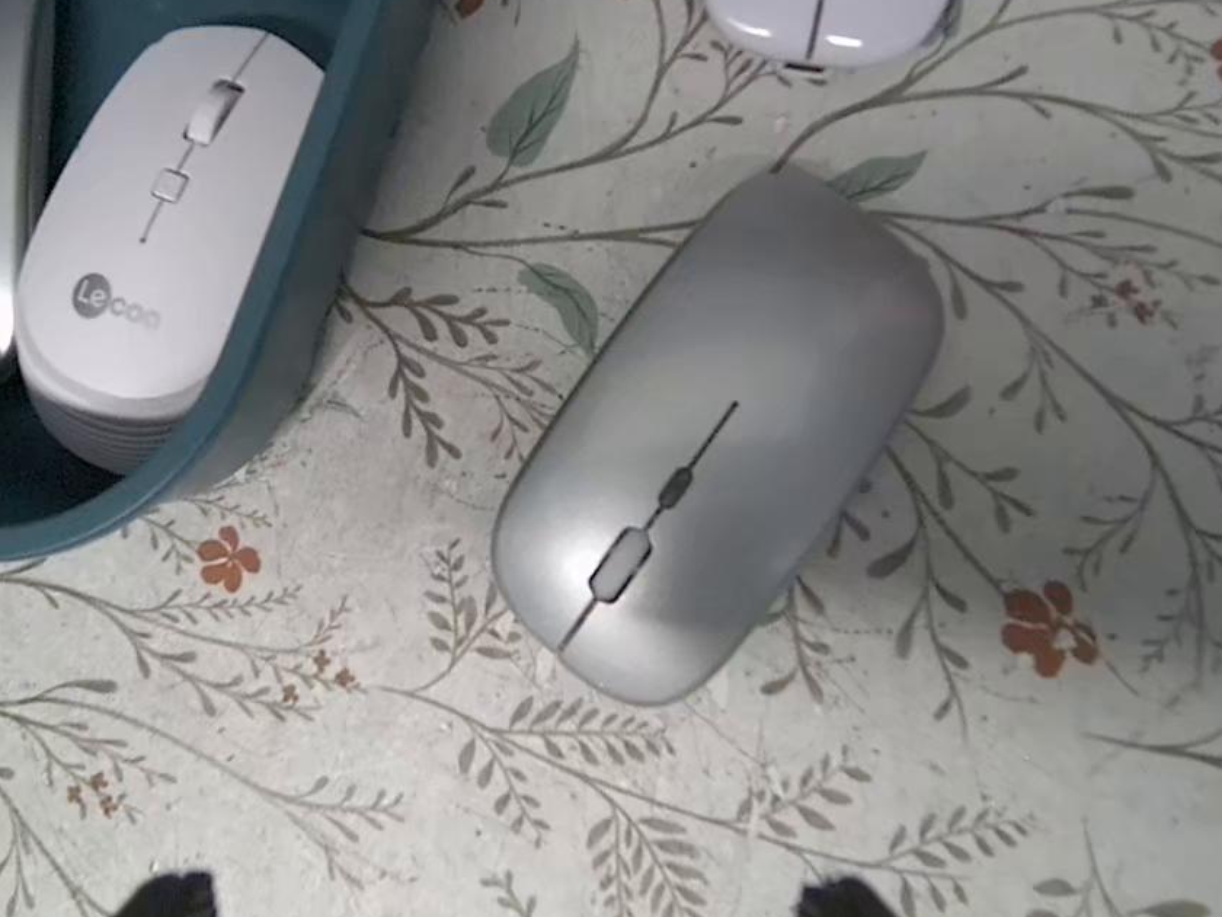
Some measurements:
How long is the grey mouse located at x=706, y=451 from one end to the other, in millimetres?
109
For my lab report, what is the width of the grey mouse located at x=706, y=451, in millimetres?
56
